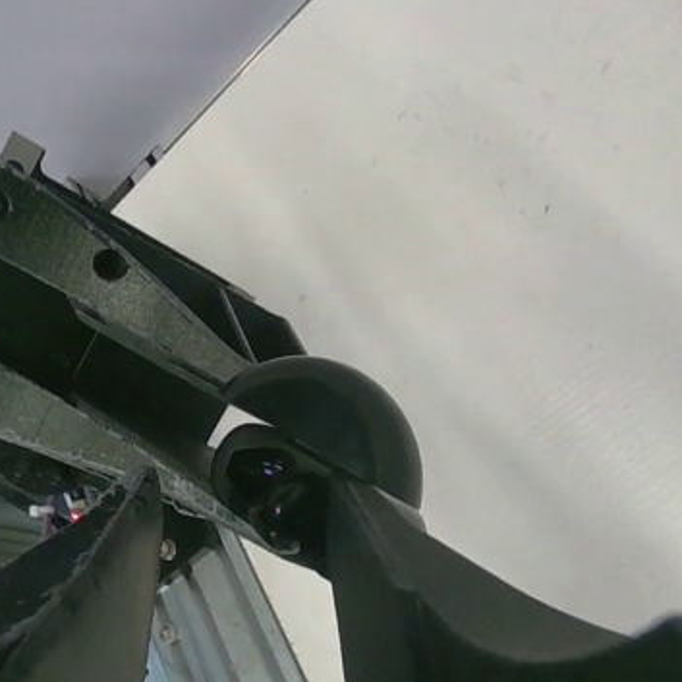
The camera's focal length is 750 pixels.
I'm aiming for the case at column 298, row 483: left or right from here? right
